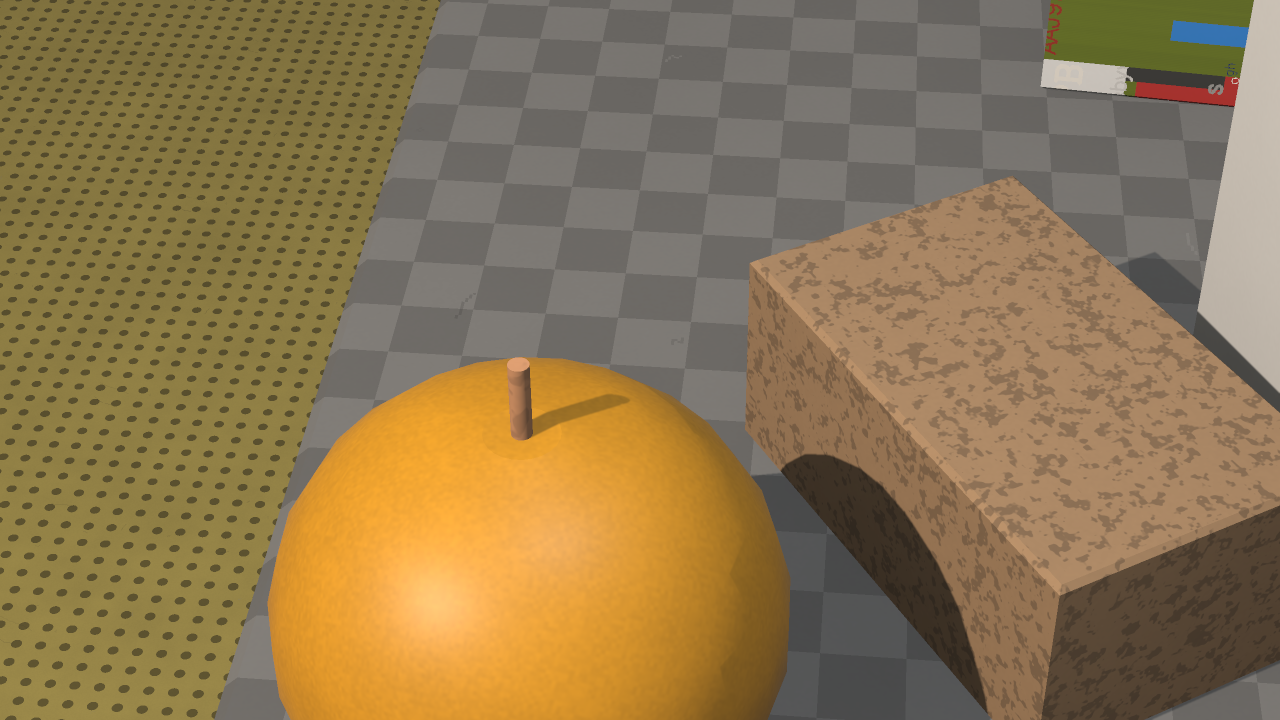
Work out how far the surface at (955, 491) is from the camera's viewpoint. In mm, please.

The surface at (955, 491) sits about 300 mm away.

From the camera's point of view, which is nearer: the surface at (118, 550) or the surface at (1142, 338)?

The surface at (1142, 338) is closest.

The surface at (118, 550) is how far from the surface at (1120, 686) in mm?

1061 mm or so.

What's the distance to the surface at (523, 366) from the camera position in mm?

I'd say 262 mm.

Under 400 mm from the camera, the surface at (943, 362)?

Yes

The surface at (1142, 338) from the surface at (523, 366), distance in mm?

It's about 100 mm.

